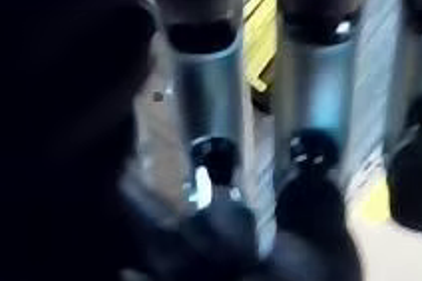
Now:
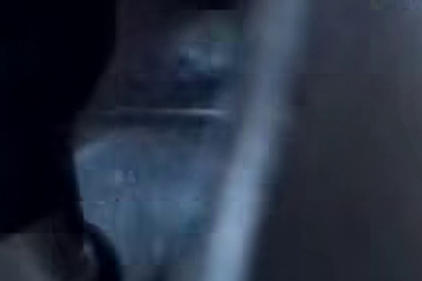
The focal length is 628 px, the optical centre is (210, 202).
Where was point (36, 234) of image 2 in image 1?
on the gripper
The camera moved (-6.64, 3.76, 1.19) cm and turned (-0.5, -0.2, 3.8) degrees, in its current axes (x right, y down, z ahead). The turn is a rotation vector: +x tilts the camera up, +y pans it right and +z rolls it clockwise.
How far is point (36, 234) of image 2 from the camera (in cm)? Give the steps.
Same point in image 1: it moves with the camera, so can't triangulate
Depth ~ 8.5 cm
